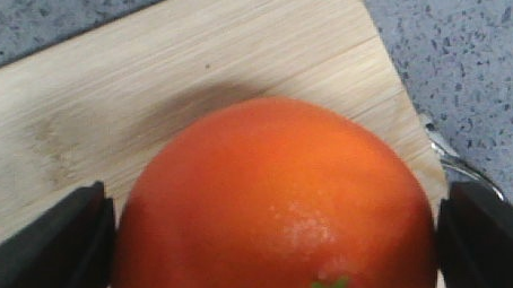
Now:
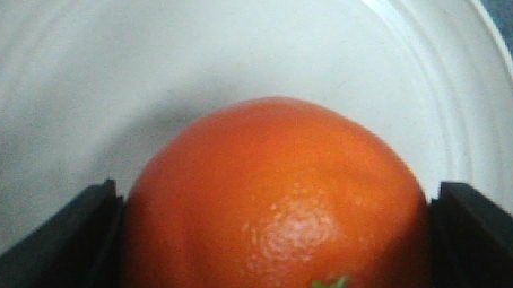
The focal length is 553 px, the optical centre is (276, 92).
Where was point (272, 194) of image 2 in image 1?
moved
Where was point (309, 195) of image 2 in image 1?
moved
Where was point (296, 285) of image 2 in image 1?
moved
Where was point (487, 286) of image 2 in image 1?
on the gripper
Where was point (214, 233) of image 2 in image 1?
moved
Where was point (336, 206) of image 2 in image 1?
moved
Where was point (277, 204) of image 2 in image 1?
moved
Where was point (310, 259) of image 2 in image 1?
moved
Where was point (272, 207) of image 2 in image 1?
moved
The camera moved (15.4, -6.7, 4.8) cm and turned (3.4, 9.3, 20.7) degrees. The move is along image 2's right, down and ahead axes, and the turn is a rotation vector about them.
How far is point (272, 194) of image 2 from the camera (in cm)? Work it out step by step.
In image 1: it moved, so can't triangulate
Depth by eye ≈ 9.7 cm
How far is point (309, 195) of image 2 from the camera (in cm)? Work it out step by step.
In image 1: it moved, so can't triangulate
Depth by eye ≈ 9.8 cm
